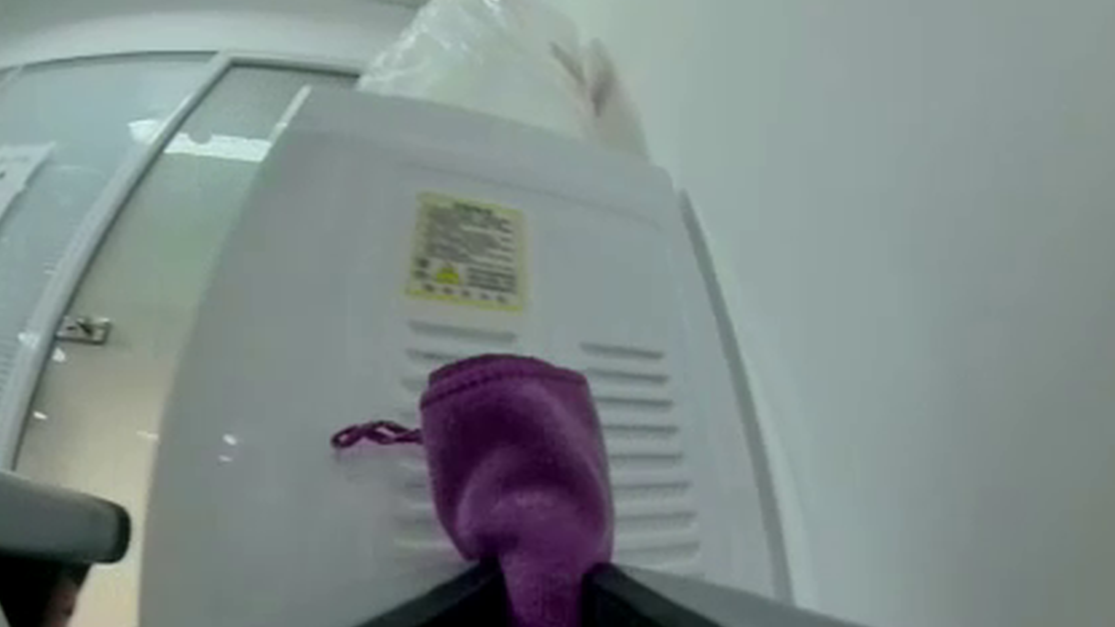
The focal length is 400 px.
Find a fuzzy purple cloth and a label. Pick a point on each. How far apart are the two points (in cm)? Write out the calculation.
Fuzzy purple cloth: pixel (513, 454), depth ≈ 10.5 cm
Label: pixel (467, 253), depth ≈ 19.2 cm
Offset across the image ≈ 8.3 cm
Depth offset = 19.2 - 10.5 = 8.7 cm
Distance = sqrt(offset across the image^2 + depth offset^2) = sqrt(8.3^2 + 8.7^2) = 12.0 cm
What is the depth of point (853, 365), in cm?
16.8
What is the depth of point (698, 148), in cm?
28.5
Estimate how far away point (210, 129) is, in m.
1.107
